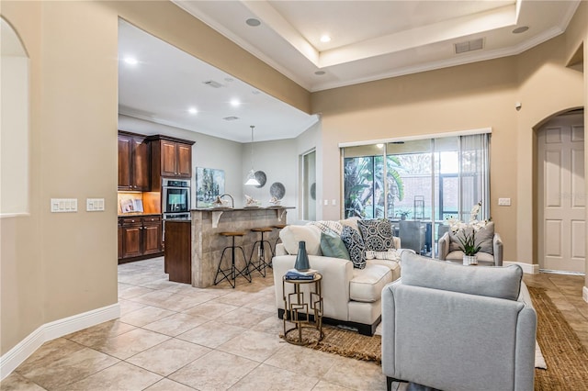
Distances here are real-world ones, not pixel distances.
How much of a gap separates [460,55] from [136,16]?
5017 mm

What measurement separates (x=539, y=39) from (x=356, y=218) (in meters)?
3.92

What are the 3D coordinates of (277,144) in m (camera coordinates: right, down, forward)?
(-0.48, -1.52, 9.54)

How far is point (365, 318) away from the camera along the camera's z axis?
2.84m

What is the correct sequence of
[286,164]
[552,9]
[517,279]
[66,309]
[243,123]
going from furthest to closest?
[286,164] → [243,123] → [552,9] → [66,309] → [517,279]

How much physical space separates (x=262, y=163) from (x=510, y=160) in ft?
20.9

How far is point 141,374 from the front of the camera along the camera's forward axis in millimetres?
2225

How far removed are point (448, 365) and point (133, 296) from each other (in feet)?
12.0

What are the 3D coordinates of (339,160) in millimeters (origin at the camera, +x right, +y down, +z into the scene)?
(964, -750, 6805)

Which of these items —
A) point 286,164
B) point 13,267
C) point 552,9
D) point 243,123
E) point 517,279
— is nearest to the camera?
point 517,279

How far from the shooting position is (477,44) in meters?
5.11

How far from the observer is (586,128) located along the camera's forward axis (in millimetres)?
3740

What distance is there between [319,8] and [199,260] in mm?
3903

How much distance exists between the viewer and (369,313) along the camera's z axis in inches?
111

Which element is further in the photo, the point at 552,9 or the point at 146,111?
the point at 146,111

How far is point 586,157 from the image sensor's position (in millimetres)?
3721

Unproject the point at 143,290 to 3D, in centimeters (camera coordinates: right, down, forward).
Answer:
(-203, 129, 434)

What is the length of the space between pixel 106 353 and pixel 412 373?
2.26 meters

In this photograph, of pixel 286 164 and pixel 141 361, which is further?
pixel 286 164

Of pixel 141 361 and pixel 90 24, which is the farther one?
pixel 90 24

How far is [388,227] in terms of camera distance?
4.27 m

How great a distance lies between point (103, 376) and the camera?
7.17ft

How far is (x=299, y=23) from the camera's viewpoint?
4.89m
